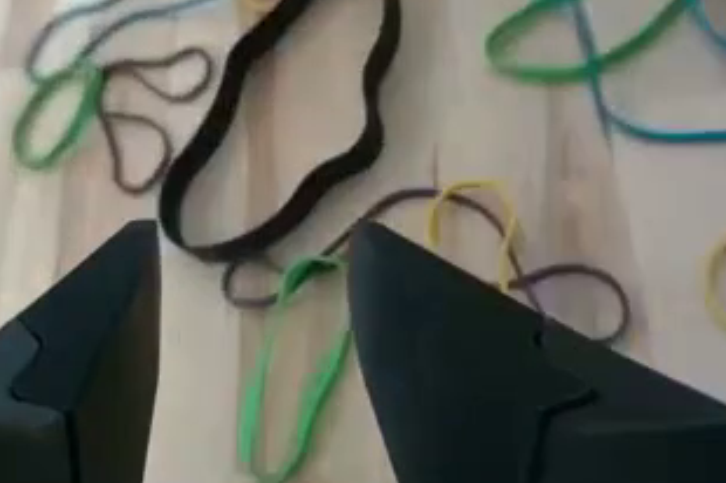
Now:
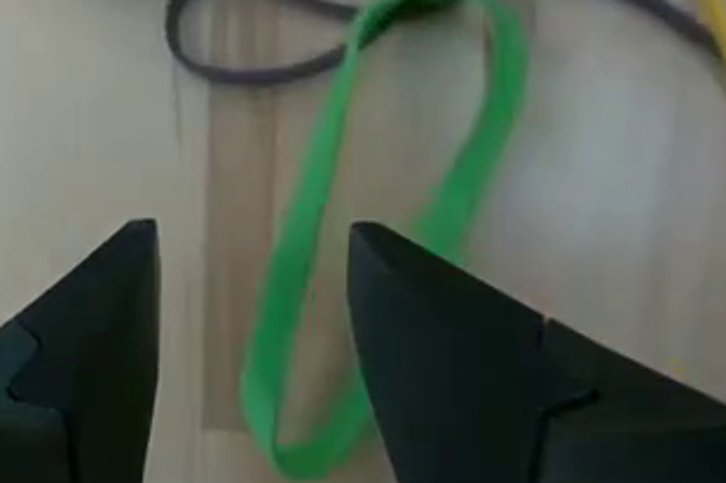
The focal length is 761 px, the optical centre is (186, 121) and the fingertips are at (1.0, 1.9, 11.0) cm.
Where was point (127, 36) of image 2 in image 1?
[208, 291]
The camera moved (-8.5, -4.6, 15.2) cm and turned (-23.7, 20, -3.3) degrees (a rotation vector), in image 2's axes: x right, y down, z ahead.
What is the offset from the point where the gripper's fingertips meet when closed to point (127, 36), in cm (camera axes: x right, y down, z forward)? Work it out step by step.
In image 1: (208, 291)
Lens distortion: small
Without the rotation = (208, 291) rotated by (23.7, -20, 3.3) degrees = (-71, -38)
Parallax in x = -71 - 127 = -198 px
Pixels from centre = -71 - 186 = -257 px
Depth = (focal length * move right - pixels from centre * move ahead) / parallax = (761 * (-8.5) - (-257) * 15.2) / (-198) = (-6468.5 - (-3906.4)) / (-198) = -2562.1 / (-198) = 12.9 cm
Right of the camera = (x - centre x) * depth / focal length = (127 - 186) * 12.9 / 761 = -1.0 cm
Down from the camera = (y - centre y) * depth / focal length = (36 - 121) * 12.9 / 761 = -1.4 cm
From the fingertips = (right, down, depth) - fingertips = (-1.0, -1.4, 12.9) - (1.0, 1.9, 11.0) = (-2.0, -3.3, 1.9) cm
Would closing now pinch that exact spot? no
